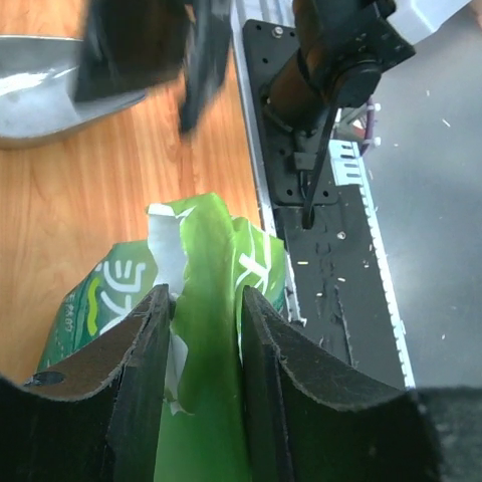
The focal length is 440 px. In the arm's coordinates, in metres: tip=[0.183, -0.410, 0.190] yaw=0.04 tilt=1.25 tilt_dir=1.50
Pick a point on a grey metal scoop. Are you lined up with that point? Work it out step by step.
Grey metal scoop: pixel (7, 72)
Going straight down, the gripper lands at: (204, 295)
Gap right in the image ≈ -0.104 m
Gap up in the image ≈ 0.193 m
Image right, in the arm's axes = (cos(yaw), sin(yaw)) = (cos(0.04), sin(0.04)) = (0.999, 0.040)
Image up, in the arm's axes = (-sin(yaw), cos(yaw)) = (-0.040, 0.999)
Move = gap right × image right + gap up × image up = -0.104 × (0.999, 0.040) + 0.193 × (-0.040, 0.999) = (-0.112, 0.189) m
Goal = tip + move = (0.183, -0.410) + (-0.112, 0.189) = (0.071, -0.221) m
Distance to move = √((-0.112)² + 0.189²) = 0.220 m
Lined up (within 0.02 m)? 0.220 ≥ 0.02, so no
